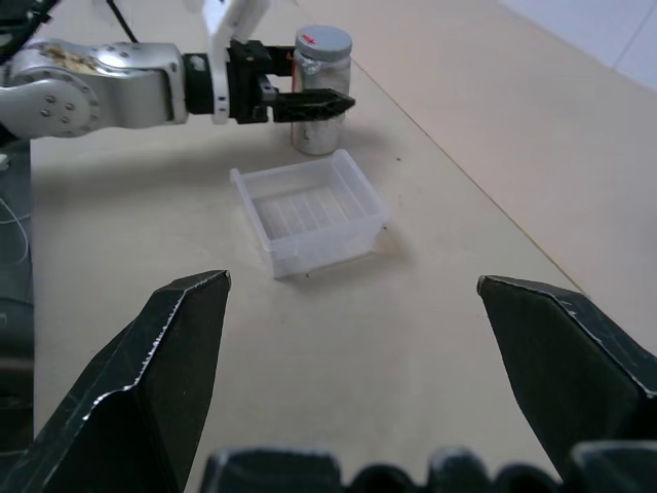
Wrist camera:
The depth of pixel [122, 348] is 2.5 inches.
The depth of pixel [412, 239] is 13.4 inches.
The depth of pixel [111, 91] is 11.5 inches.
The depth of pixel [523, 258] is 13.3 inches.
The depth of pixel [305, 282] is 11.9 inches.
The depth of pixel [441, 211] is 14.4 inches.
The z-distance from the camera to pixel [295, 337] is 10.8 inches.
